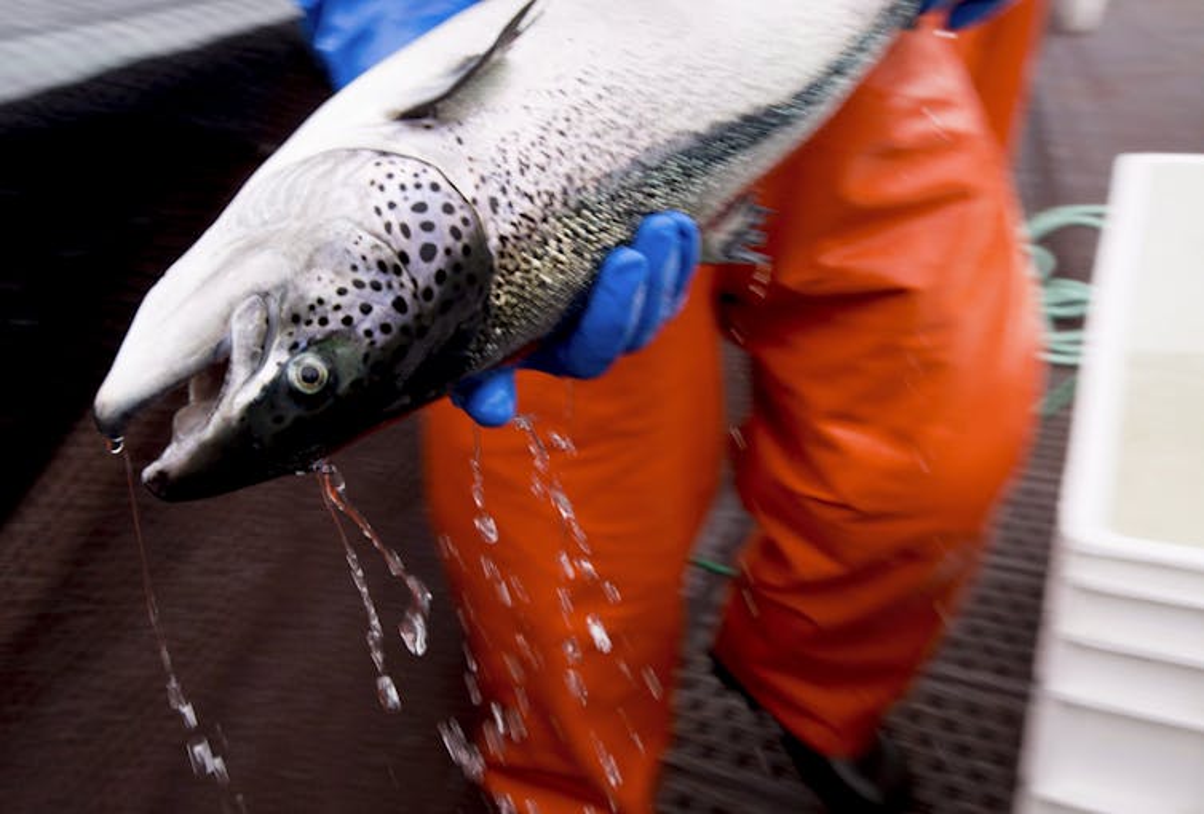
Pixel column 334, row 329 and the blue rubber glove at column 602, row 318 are 19.9 centimetres apart.
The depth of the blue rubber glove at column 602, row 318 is 100.7 centimetres.
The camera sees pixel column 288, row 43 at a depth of 132.1 centimetres.
